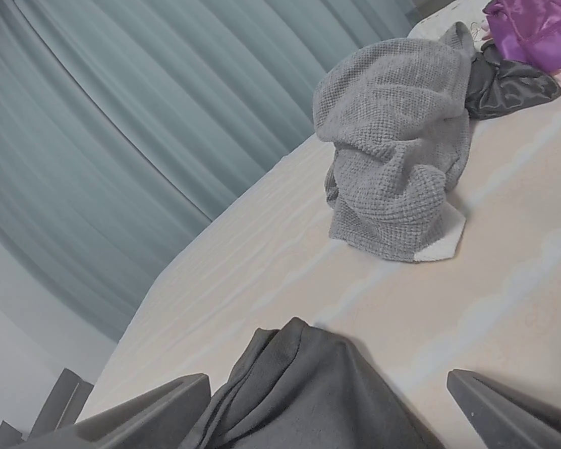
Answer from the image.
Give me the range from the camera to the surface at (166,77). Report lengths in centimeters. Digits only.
119.9
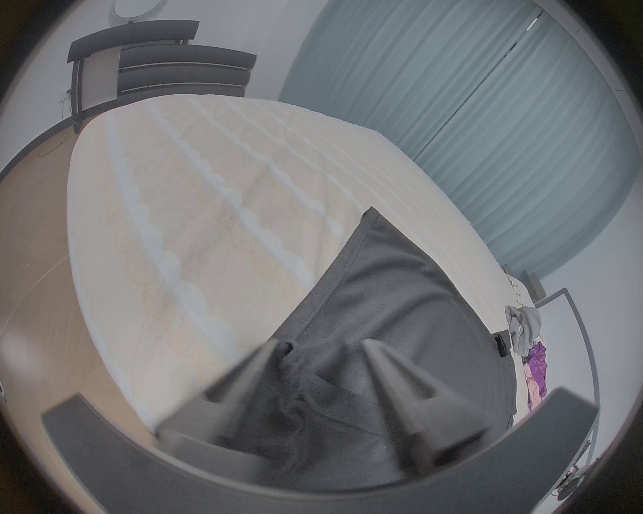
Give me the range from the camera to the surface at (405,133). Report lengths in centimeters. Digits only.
113.2
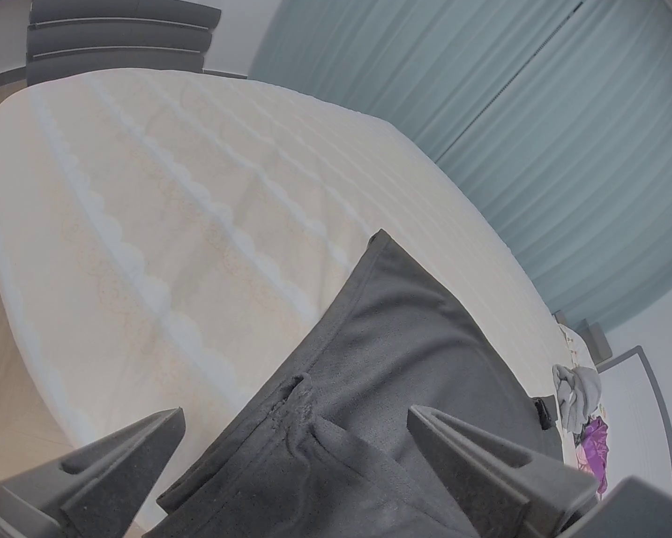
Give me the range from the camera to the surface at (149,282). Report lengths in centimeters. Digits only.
11.5
